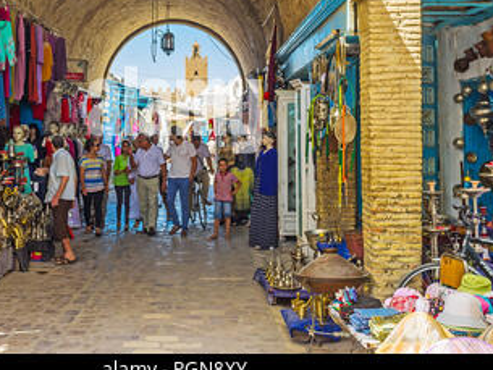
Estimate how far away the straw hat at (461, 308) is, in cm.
381.6
